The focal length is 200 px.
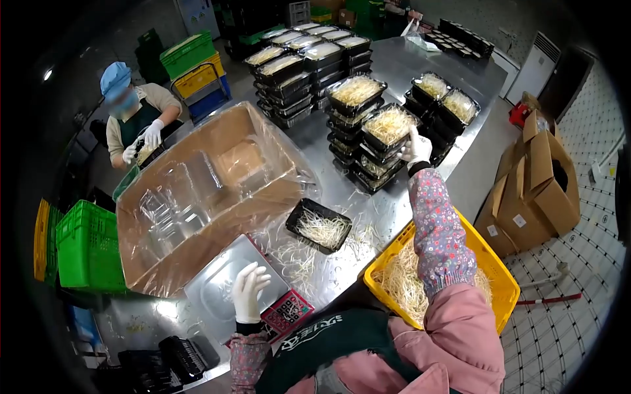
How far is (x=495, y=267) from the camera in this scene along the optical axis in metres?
0.542

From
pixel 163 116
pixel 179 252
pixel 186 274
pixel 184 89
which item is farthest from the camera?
pixel 184 89

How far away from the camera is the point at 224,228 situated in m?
0.530

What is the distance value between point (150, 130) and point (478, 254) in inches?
59.26

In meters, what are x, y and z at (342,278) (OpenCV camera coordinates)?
(0.059, 0.264, 0.597)

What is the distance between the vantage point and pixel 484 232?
138.1 cm

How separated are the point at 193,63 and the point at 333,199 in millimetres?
2209

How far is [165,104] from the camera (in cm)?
77.2

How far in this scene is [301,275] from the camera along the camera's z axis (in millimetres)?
605

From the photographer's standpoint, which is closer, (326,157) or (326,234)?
(326,234)

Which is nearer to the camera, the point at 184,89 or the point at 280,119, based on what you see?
the point at 280,119

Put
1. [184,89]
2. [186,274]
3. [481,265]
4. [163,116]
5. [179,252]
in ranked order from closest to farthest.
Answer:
[179,252], [186,274], [481,265], [163,116], [184,89]

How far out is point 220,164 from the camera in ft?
2.574

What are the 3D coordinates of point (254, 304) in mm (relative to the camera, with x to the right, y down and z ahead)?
(-146, 232, 365)

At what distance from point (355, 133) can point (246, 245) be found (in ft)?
1.574

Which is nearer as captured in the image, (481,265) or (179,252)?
(179,252)

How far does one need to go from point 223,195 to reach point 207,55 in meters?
1.957

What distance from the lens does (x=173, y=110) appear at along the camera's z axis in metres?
0.811

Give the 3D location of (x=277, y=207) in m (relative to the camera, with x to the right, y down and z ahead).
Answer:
(-0.149, 0.042, 0.650)

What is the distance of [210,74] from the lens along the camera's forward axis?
1.696 m

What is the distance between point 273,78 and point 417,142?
1.776 feet

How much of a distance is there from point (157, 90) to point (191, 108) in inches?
57.67

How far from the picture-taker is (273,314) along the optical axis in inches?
19.23
